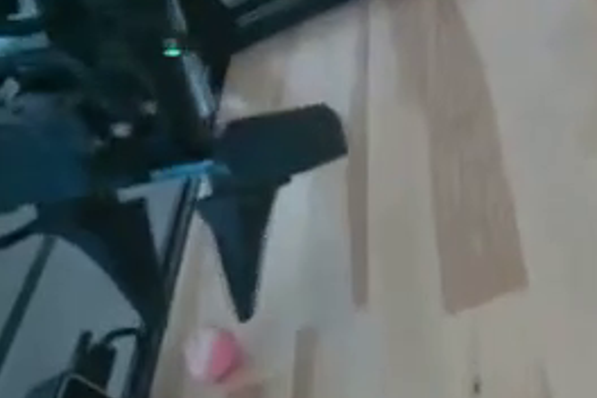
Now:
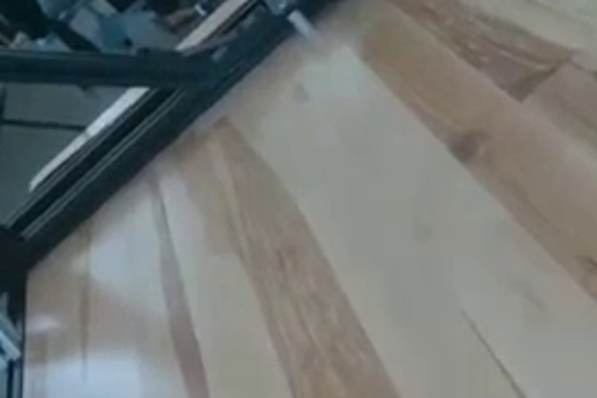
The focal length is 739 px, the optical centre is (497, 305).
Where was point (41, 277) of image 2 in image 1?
[243, 63]
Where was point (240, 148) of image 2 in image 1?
[451, 10]
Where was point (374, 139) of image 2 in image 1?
[574, 48]
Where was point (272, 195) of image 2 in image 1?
[468, 65]
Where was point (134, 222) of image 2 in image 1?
[337, 43]
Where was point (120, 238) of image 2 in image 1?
[322, 54]
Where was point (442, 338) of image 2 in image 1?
[577, 239]
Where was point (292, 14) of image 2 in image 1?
out of view
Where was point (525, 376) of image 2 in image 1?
out of view
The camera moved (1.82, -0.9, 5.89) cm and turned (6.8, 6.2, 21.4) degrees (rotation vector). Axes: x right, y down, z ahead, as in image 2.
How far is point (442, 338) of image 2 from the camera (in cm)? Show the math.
Same point in image 1: (577, 239)
Lens distortion: small
Corrected for the turn = (577, 239) rotated by (-6.8, -6.2, -21.4) degrees = (485, 315)
Parallax in x = 485 - 442 = 43 px
Pixels from centre = 485 - 497 = -12 px
Depth = (focal length · move right - pixels from centre · move ahead) / parallax = (739 · 1.82 - (-12) · 5.89) / 43 = (1344.98 - (-70.68)) / 43 = 1415.66 / 43 = 32.9 cm
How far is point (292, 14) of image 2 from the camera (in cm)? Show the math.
Same point in image 1: out of view, so can't triangulate
Estimated depth ≈ 56.6 cm
